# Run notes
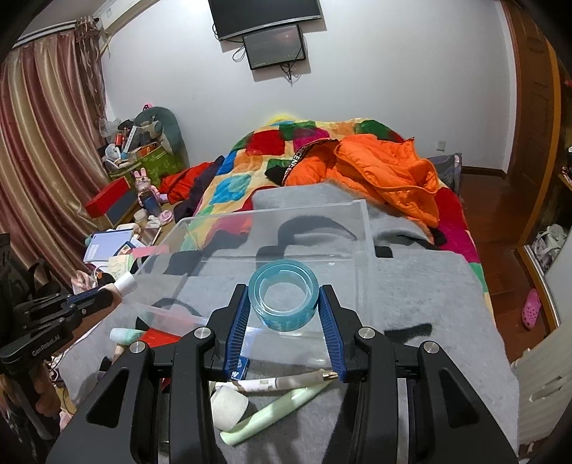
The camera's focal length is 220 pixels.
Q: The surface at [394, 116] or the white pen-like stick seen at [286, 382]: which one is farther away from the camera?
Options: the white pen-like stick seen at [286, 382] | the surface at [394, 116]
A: the surface at [394, 116]
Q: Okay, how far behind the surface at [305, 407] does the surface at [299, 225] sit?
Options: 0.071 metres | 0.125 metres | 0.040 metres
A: 0.125 metres
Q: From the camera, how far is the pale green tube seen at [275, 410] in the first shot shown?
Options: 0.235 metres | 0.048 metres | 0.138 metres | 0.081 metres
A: 0.138 metres
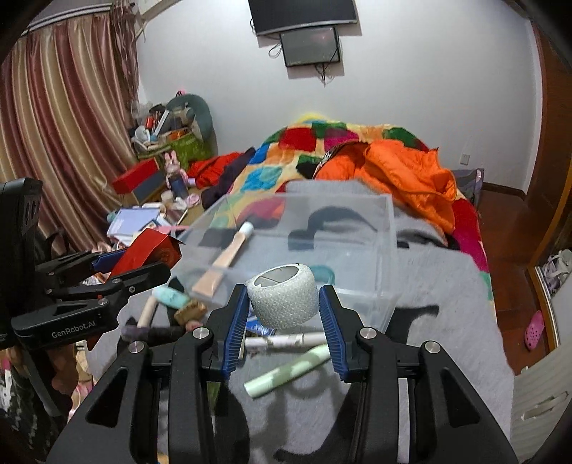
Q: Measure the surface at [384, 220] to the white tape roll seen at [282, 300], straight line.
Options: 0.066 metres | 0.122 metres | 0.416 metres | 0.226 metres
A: 0.226 metres
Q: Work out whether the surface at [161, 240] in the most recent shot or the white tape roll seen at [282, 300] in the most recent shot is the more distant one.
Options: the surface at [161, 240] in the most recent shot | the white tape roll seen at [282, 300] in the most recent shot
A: the surface at [161, 240] in the most recent shot
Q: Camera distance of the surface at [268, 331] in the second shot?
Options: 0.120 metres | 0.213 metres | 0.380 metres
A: 0.213 metres
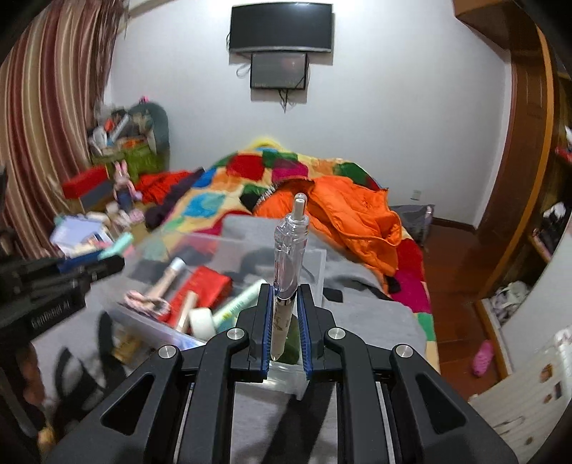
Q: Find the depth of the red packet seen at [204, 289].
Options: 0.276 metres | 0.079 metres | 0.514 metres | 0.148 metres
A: 0.276 metres
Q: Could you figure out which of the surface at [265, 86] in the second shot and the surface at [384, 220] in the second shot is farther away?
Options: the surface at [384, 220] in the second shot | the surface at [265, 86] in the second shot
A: the surface at [265, 86] in the second shot
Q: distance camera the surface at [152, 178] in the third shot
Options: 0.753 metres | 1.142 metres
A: 1.142 metres
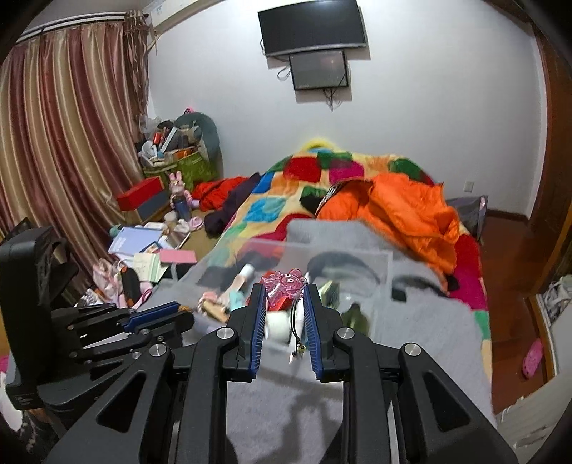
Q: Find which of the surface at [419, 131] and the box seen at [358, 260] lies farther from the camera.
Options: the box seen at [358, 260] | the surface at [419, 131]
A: the surface at [419, 131]
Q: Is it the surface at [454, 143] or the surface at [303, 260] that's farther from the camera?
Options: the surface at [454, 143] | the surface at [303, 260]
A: the surface at [454, 143]
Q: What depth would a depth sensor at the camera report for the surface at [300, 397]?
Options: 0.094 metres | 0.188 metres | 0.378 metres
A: 0.188 metres
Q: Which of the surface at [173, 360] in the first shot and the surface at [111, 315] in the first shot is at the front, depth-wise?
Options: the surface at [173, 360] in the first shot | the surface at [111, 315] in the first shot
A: the surface at [173, 360] in the first shot
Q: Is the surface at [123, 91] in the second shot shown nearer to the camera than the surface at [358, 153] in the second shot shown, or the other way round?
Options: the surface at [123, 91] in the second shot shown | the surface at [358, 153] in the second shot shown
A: the surface at [358, 153] in the second shot shown
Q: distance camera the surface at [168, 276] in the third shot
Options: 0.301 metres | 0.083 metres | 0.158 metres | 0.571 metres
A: 0.301 metres
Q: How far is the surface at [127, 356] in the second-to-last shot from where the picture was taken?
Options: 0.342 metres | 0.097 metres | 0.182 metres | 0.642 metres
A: 0.182 metres
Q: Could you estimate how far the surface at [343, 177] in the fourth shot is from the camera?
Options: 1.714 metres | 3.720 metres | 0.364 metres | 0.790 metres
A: 0.790 metres
